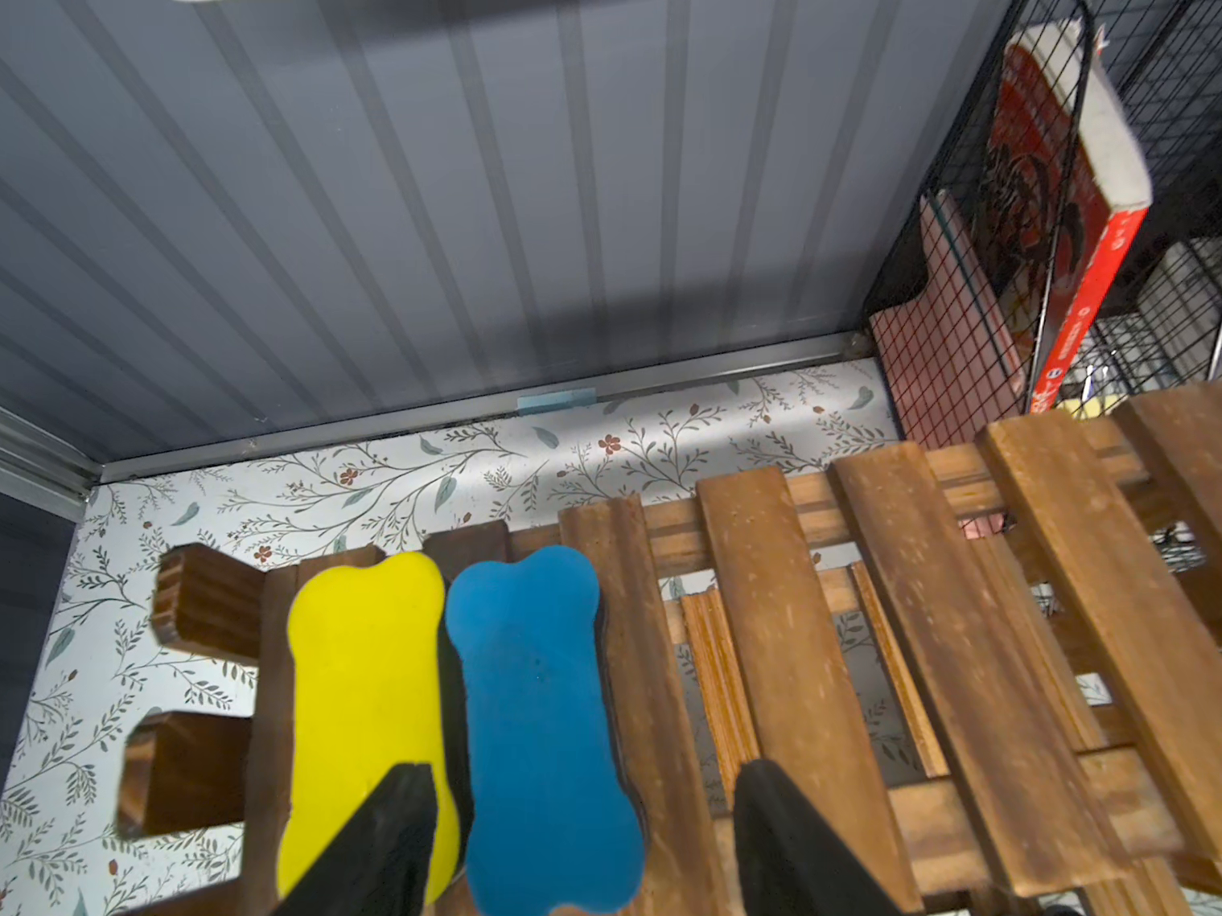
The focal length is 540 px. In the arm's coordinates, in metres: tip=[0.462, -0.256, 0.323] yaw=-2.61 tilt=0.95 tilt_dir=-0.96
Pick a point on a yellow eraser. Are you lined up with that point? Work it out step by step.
Yellow eraser: at (358, 710)
Spot straight below the gripper: (586, 787)
Error right in the image ≈ -0.052 m
Error up in the image ≈ 0.014 m
Image right, in the arm's axes = (cos(yaw), sin(yaw)) = (cos(-2.61), sin(-2.61)) = (-0.862, -0.507)
Image up, in the arm's axes = (-sin(yaw), cos(yaw)) = (0.507, -0.862)
Move = error right × image right + error up × image up = -0.052 × (-0.862, -0.507) + 0.014 × (0.507, -0.862) = (0.052, 0.014) m
New position = tip + move = (0.462, -0.256) + (0.052, 0.014) = (0.514, -0.242) m
Length of the move = √(0.052² + 0.014²) = 0.054 m
Lined up (within 0.02 m)? 0.054 ≥ 0.02, so no
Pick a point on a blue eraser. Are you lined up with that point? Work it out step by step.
Blue eraser: at (541, 737)
Spot straight below the gripper: (586, 787)
Error right in the image ≈ -0.010 m
Error up in the image ≈ 0.008 m
Image right, in the arm's axes = (cos(yaw), sin(yaw)) = (cos(-2.61), sin(-2.61)) = (-0.862, -0.507)
Image up, in the arm's axes = (-sin(yaw), cos(yaw)) = (0.507, -0.862)
Move = error right × image right + error up × image up = -0.010 × (-0.862, -0.507) + 0.008 × (0.507, -0.862) = (0.013, -0.002) m
New position = tip + move = (0.462, -0.256) + (0.013, -0.002) = (0.475, -0.258) m
Length of the move = √(0.013² + (-0.002)²) = 0.013 m
Lined up (within 0.02 m)? 0.013 < 0.02, so yes
